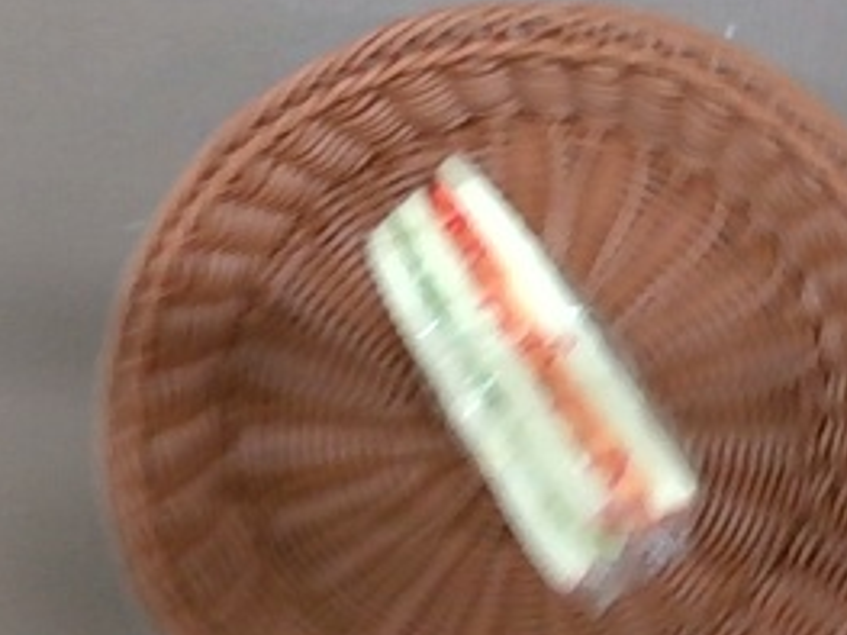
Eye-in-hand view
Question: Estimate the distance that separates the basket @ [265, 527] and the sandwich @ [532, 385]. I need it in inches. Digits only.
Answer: 6.0

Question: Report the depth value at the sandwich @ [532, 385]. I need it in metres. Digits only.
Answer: 0.370

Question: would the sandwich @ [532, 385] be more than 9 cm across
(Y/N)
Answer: N

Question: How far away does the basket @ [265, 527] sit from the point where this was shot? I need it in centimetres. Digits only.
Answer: 47.5

